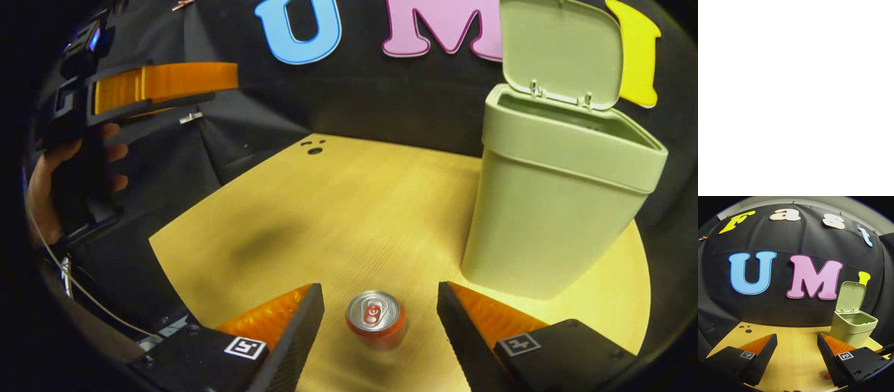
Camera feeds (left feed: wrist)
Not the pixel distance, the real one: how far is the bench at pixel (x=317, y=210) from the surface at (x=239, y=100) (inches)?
about 26.7 in

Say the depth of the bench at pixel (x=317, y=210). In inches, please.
about 20.5 in

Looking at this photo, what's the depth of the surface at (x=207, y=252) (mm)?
about 449 mm

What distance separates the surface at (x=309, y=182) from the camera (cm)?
about 62.7 cm

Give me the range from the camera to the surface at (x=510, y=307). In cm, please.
about 9.2 cm

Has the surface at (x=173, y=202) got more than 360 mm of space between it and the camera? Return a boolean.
true

